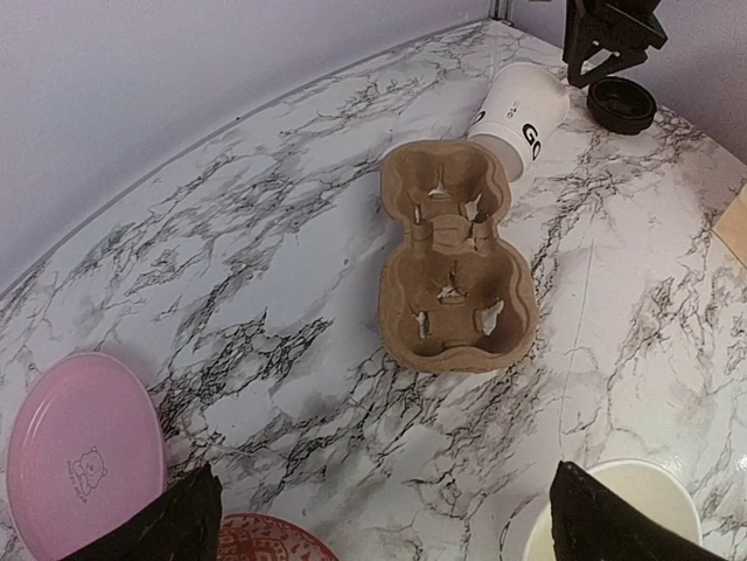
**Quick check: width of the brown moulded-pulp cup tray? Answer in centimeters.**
9.2

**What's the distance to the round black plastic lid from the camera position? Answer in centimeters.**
39.7

